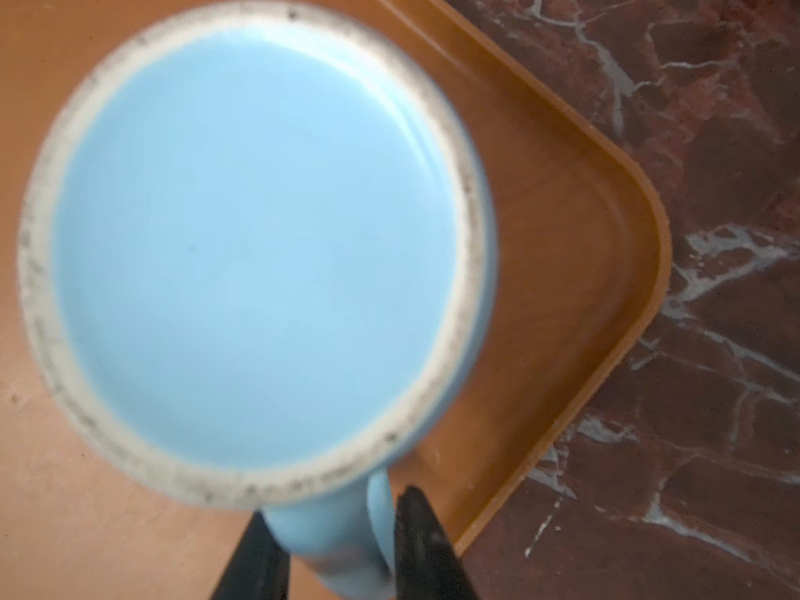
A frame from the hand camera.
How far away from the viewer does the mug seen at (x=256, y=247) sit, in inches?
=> Approximately 2.3 in.
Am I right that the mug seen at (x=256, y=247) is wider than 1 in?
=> Yes.
